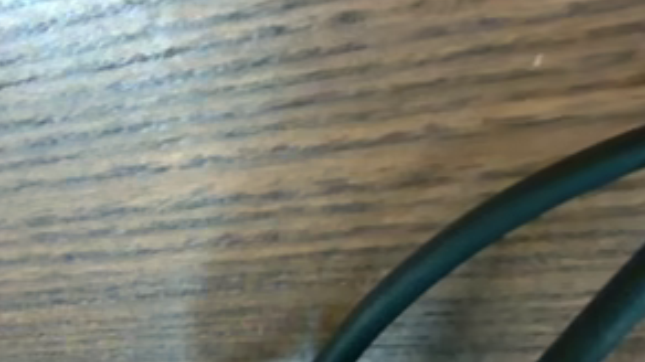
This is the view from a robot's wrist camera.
Is the point at (369, 177) less than 11 centimeters away from where the picture was taken? True or false?
True.
How far away does the point at (217, 18) sit from the point where this was shot?
Roughly 8.2 centimeters.
Guess how far the point at (301, 25) is from the lens.
Roughly 8.0 centimeters.
I want to know how far the point at (3, 210) is from the camera.
Roughly 10.1 centimeters.
